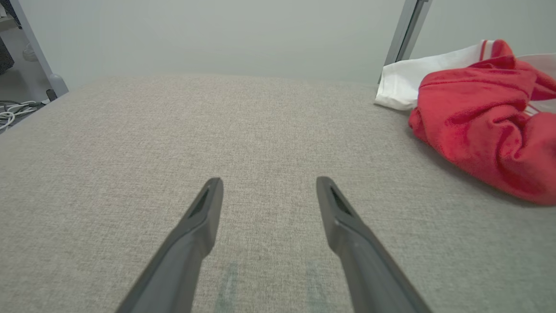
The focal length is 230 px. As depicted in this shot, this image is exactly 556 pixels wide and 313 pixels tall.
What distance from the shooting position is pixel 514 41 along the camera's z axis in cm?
61.4

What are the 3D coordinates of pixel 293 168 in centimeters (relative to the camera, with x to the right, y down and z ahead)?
(1.3, 1.1, 20.6)

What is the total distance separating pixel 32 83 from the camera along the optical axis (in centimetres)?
114.8

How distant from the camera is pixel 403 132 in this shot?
261 millimetres

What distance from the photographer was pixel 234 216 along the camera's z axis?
0.17m

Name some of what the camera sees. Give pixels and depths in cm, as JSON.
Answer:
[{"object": "garment", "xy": [486, 119], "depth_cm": 18.6}]

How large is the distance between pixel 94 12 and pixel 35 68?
1.13 m

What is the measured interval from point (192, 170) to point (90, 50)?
700mm

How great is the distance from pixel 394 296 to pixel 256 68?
0.68 m

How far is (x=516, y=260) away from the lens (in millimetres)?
150

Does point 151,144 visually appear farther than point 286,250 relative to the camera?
Yes

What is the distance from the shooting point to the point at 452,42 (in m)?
0.63

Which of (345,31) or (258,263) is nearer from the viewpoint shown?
(258,263)

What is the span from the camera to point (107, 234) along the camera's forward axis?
151mm

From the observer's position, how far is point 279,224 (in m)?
0.16

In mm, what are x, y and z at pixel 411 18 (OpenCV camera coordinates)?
(338, -350, 602)

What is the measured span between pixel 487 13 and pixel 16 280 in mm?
930

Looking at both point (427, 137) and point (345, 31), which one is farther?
point (345, 31)
